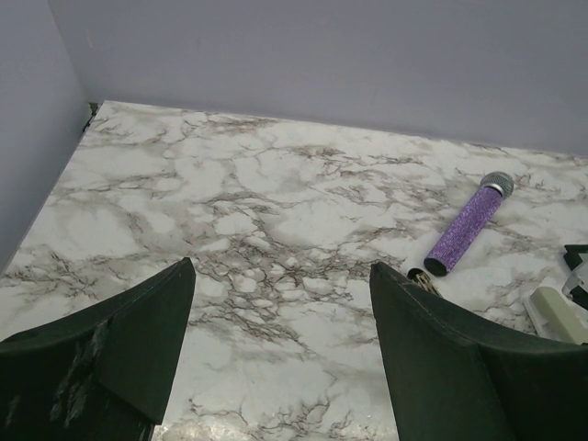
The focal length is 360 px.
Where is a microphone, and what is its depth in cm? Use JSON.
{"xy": [497, 186], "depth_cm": 57.1}
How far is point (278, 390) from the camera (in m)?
0.39
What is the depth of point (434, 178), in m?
0.63
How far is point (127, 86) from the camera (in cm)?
63.6
